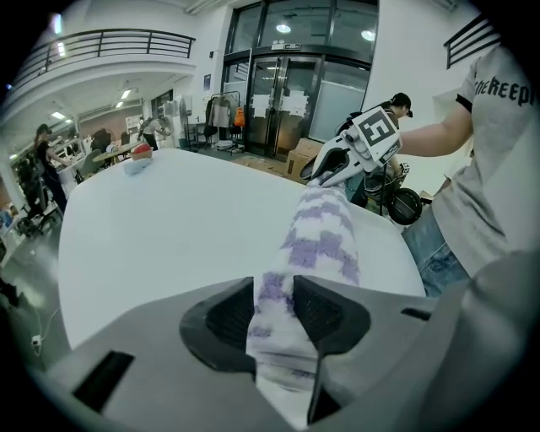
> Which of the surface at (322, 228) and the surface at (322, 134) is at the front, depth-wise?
The surface at (322, 228).
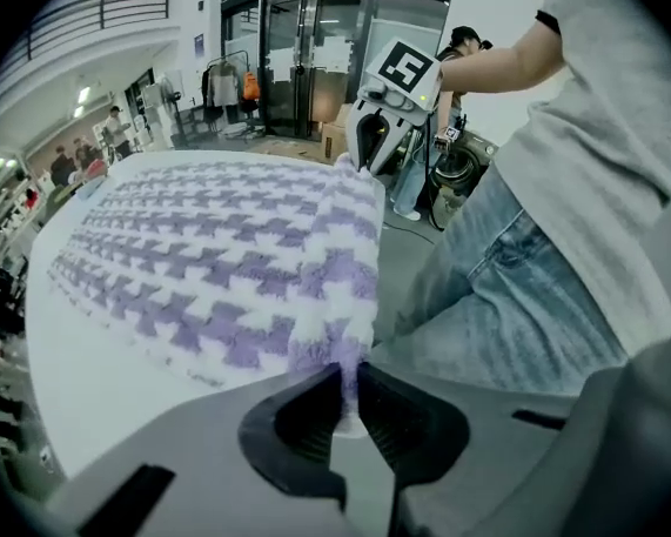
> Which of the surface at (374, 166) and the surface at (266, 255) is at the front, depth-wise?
The surface at (266, 255).
